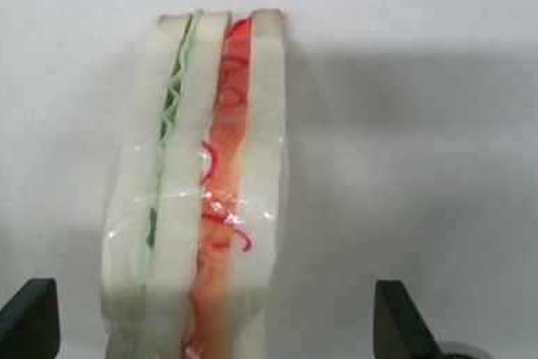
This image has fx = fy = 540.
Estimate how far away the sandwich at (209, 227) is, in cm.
13.4
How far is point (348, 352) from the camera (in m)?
0.231
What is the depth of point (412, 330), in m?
0.119
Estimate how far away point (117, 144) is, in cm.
21.3
